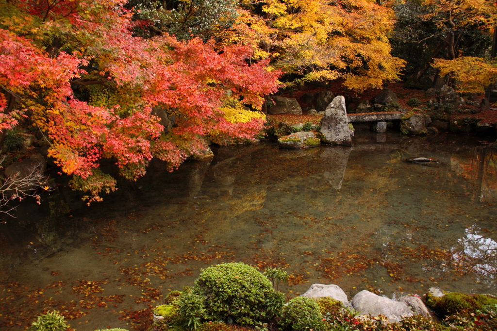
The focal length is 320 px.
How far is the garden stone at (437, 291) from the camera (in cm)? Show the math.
Edges: (430, 287), (442, 296)
Actual size ≈ 23.8 cm
Size in pixels = √((442 - 430)² + (296 - 287)²) = 15 px
Distance from the camera = focal length · actual size / size in pixels = 320 · 23.8 / 15 = 507.7 cm
